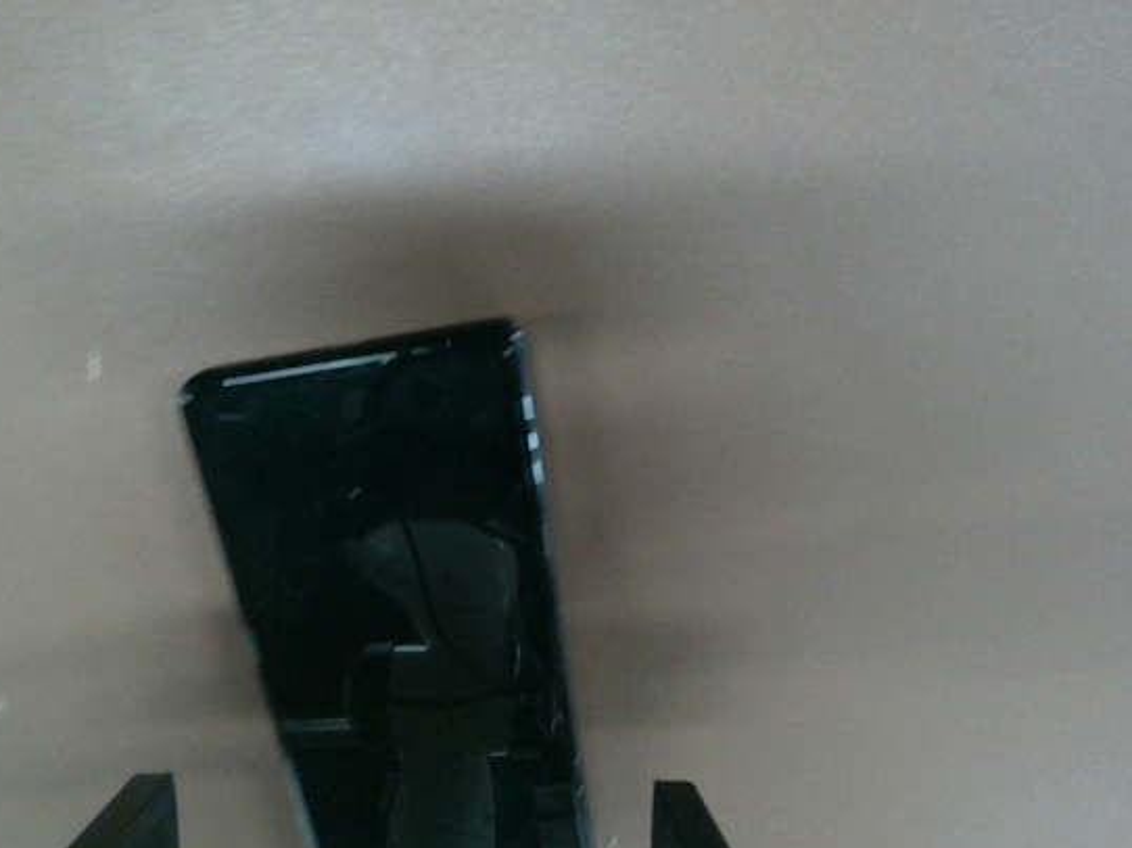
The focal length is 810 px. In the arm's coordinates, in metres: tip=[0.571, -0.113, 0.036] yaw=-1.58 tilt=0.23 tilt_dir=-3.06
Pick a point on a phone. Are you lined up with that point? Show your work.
Phone: at (395, 619)
Going straight down, the gripper lands at: (425, 721)
Gap right in the picture ≈ -0.006 m
Gap up in the picture ≈ 0.027 m
Picture right, in the arm's axes = (cos(yaw), sin(yaw)) = (cos(-1.58), sin(-1.58)) = (-0.009, -1.000)
Picture up, in the arm's axes = (-sin(yaw), cos(yaw)) = (1.000, -0.009)
Move = gap right × picture right + gap up × picture up = -0.006 × (-0.009, -1.000) + 0.027 × (1.000, -0.009) = (0.027, 0.006) m
Goal = tip + move = (0.571, -0.113) + (0.027, 0.006) = (0.598, -0.107) m
Distance to move = √(0.027² + 0.006²) = 0.028 m
Lined up (within 0.02 m)? 0.028 ≥ 0.02, so no
